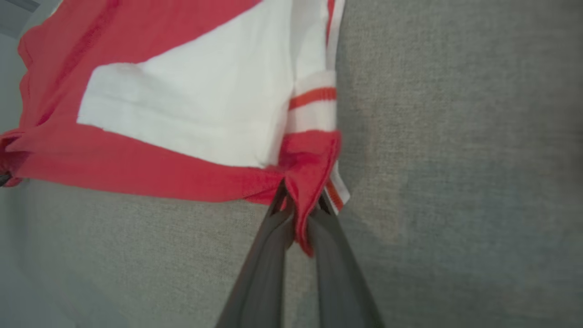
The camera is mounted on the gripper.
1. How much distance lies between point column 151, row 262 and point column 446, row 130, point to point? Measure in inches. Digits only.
7.3
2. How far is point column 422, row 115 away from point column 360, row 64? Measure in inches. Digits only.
1.3
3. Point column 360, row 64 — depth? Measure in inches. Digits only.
3.8
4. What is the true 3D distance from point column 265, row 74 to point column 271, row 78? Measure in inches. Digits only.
0.2
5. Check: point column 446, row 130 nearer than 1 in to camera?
Nope.
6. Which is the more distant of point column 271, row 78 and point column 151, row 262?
point column 151, row 262
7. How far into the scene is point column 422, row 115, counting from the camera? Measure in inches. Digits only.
3.4
